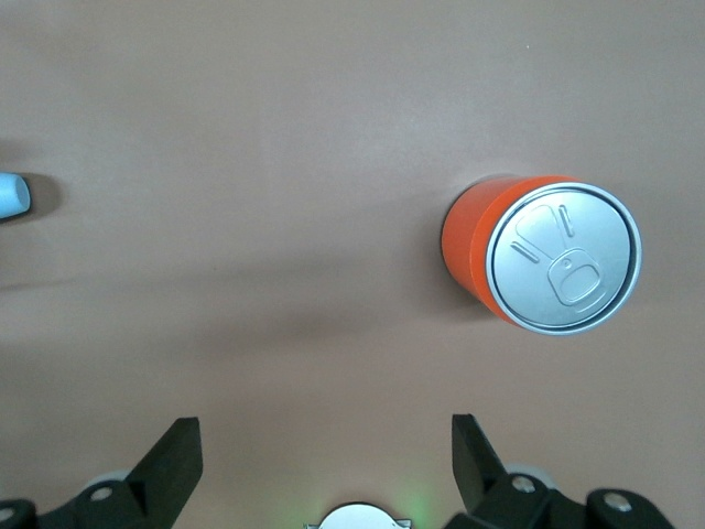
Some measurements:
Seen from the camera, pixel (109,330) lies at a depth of 680 mm.
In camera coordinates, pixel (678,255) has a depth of 641 mm.
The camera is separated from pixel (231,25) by 591 mm.
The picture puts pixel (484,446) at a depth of 126 mm.
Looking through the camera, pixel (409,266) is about 652 mm away.
